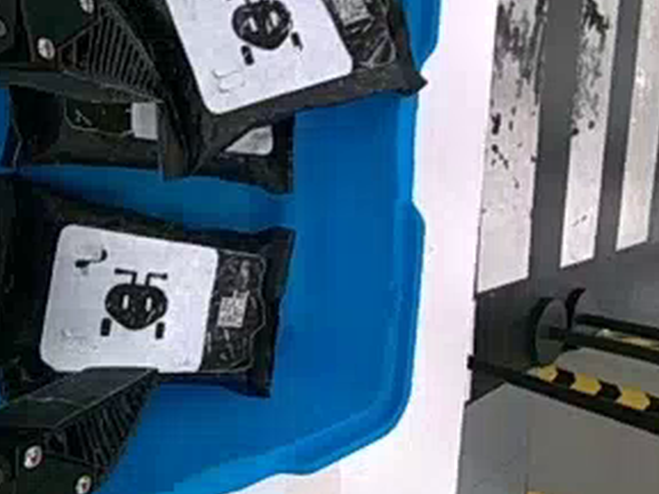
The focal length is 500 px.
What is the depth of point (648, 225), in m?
3.158
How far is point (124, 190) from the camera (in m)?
0.222
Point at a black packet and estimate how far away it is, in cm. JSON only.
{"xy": [35, 216], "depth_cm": 18.6}
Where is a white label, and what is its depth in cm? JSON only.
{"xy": [131, 282], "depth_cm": 20.1}
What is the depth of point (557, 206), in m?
2.251
